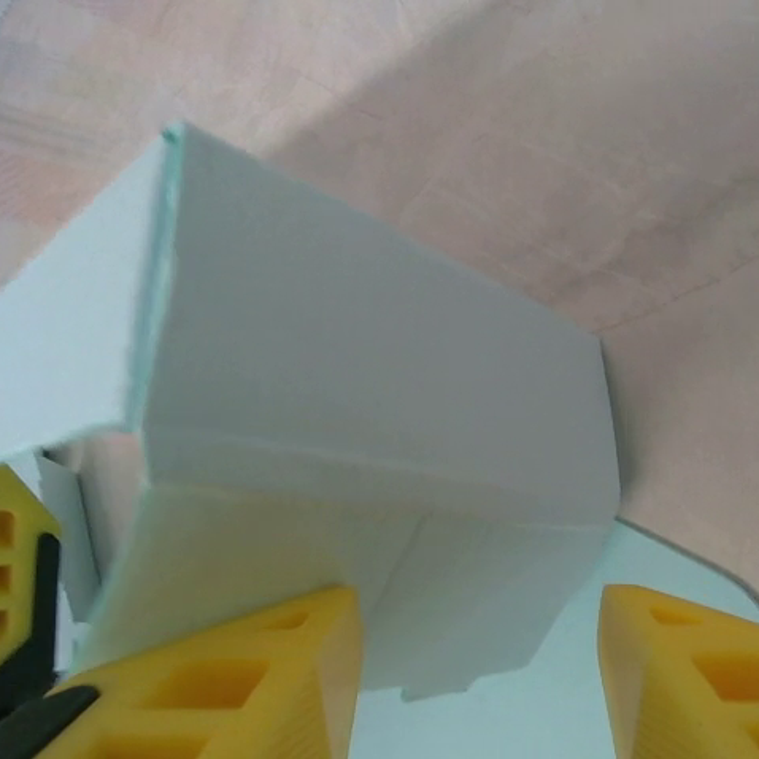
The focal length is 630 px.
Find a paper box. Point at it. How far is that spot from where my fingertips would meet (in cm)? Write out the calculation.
Where the fingertips would meet: pixel (477, 618), depth ≈ 9.3 cm
Paper box: pixel (304, 404), depth ≈ 7.8 cm
Ahead = object depth − fingertip depth = 7.8 − 9.3 = -1.5 cm
Right of the fingertips ≈ -2.2 cm
Down from the fingertips ≈ -3.2 cm
Distance = √(ahead² + right² + down²) = √((-1.5)² + (-2.2)² + (-3.2)²) = 4.2 cm
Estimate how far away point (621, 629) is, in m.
0.079
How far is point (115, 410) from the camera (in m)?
0.065
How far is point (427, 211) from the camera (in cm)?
18.7
